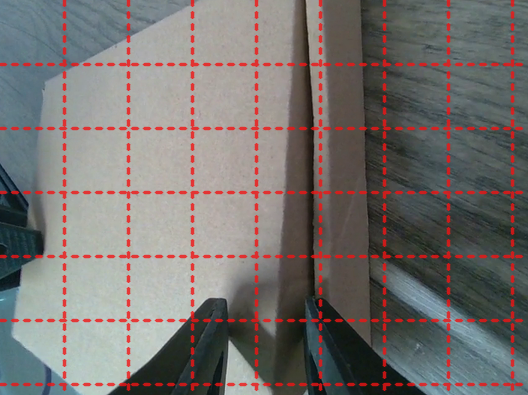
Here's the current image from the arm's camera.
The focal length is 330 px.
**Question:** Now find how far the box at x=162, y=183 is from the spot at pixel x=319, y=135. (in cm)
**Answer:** 6.3

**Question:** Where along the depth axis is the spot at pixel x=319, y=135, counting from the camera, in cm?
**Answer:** 9.6

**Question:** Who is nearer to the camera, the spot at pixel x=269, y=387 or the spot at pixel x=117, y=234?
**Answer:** spot at pixel x=269, y=387

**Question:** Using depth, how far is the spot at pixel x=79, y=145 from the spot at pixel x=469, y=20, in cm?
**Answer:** 17.2

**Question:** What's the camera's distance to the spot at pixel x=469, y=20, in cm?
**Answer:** 9.2

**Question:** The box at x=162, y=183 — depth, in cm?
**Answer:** 12.5

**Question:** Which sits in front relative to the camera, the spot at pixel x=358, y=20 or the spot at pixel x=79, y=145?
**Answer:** spot at pixel x=358, y=20

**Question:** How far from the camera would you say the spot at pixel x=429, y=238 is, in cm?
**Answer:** 10.6

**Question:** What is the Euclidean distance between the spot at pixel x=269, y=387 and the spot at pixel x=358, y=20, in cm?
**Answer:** 11.5

